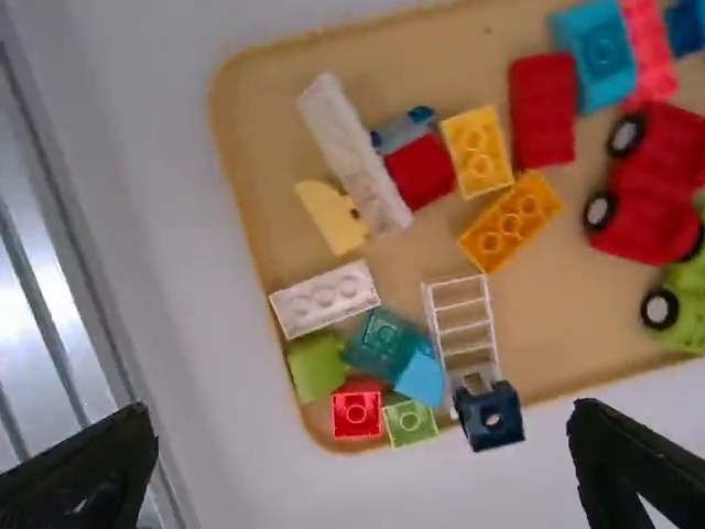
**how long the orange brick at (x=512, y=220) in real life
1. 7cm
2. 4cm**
1

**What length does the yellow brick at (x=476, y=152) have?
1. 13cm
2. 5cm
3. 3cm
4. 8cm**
2

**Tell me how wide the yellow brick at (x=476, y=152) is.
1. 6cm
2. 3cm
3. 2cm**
2

